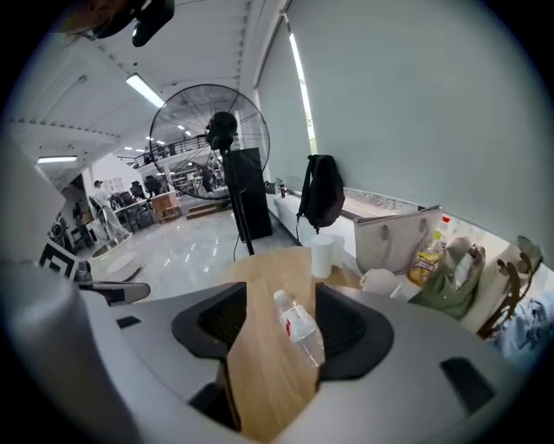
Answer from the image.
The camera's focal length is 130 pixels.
### Looking at this photo, is the spot at (291,270) farther from the camera than the spot at (217,133)?
no

### Figure out whether the spot at (375,112) or the spot at (367,196) is nearer the camera.
the spot at (375,112)

### what is distance of the spot at (386,223) to the camera
roughly 34.1 centimeters

### How far from the camera would you say the spot at (383,151) is?
roughly 47.4 centimeters

### What distance separates the spot at (280,323) from the camera?
roughly 26.5 centimeters

### How far apart, point to point, are the spot at (291,270) and the spot at (280,323)?
roughly 19.2 centimeters

### Taking depth into account, what's the distance between the spot at (217,133) and the spot at (386,223)?
roughly 77.7 centimeters

